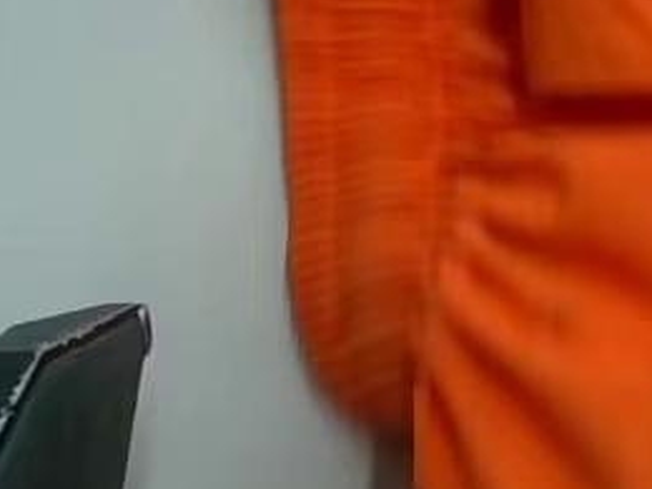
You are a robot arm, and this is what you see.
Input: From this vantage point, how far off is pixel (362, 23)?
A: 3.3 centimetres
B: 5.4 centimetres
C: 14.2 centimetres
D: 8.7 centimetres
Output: C: 14.2 centimetres
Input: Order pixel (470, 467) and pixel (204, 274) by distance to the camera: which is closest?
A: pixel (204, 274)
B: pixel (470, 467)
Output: B: pixel (470, 467)
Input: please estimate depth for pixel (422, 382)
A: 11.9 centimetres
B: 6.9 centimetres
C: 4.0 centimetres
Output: A: 11.9 centimetres
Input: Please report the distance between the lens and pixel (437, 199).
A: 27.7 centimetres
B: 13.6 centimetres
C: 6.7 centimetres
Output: B: 13.6 centimetres
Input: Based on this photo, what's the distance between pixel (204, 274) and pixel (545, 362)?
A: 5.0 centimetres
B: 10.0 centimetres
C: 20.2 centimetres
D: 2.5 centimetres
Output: A: 5.0 centimetres
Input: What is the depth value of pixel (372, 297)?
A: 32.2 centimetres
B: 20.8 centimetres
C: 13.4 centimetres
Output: C: 13.4 centimetres
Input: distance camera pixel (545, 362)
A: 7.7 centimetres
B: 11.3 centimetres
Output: B: 11.3 centimetres
